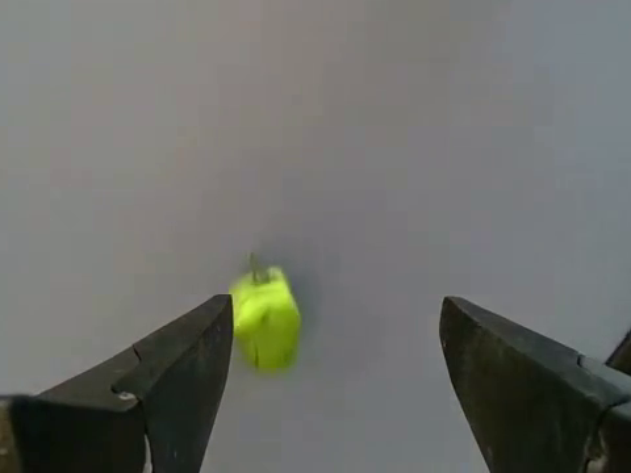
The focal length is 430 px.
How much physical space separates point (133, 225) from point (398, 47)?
11.9 cm

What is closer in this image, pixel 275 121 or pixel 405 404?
pixel 275 121

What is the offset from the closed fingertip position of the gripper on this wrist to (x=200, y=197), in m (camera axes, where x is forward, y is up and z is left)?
(0.051, 0.035, 0.047)

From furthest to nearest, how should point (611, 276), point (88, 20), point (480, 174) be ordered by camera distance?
point (611, 276)
point (480, 174)
point (88, 20)

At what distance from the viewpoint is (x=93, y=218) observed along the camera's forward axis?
6.16 inches

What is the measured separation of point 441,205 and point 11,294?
0.577 ft

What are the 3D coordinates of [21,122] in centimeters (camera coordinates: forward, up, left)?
(14.4, 4.1, 10.5)

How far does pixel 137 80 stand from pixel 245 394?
5.34 inches

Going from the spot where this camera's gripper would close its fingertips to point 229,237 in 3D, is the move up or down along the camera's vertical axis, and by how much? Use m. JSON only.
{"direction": "up", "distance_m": 0.020}

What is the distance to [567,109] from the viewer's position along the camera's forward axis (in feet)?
0.57

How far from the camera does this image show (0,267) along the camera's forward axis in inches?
6.13

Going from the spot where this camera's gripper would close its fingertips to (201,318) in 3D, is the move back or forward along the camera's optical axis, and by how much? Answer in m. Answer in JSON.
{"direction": "back", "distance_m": 0.024}

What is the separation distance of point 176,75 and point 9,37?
57mm

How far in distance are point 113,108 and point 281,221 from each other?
74mm

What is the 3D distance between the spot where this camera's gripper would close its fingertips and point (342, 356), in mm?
86

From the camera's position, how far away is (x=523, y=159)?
17.7 centimetres

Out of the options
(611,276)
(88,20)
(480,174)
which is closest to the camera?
(88,20)

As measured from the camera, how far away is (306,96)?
0.16 m

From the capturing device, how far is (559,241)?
19.0 centimetres

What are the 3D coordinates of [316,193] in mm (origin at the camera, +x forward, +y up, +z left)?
(168, 17, 0)

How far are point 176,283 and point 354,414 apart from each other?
4.03 inches

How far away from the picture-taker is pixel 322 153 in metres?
0.16

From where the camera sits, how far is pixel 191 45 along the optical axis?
0.481 feet

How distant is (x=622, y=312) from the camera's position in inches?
8.10

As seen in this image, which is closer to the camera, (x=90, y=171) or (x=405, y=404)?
(x=90, y=171)

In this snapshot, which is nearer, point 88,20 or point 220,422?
point 88,20

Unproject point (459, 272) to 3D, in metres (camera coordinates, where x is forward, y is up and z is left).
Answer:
(0.187, -0.016, -0.061)
